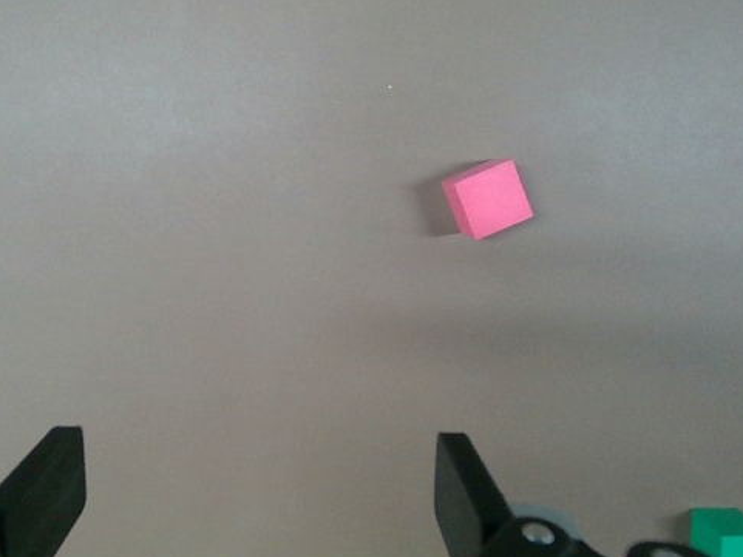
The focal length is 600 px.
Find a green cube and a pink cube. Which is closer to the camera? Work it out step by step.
Green cube: at (723, 533), depth ≈ 62.6 cm
Pink cube: at (487, 198), depth ≈ 56.8 cm
Comparison: 56.8 < 62.6
Closer: pink cube
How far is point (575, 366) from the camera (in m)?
0.648
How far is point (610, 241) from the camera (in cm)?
62.8
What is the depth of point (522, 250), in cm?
63.3
